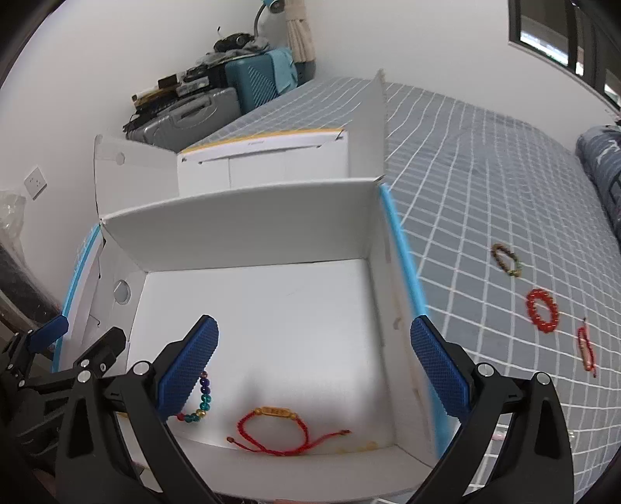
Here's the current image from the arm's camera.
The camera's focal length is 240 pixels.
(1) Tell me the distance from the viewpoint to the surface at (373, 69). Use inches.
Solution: 34.8
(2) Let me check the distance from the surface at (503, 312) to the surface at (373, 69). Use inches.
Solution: 45.7
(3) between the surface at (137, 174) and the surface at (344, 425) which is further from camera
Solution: surface at (137, 174)
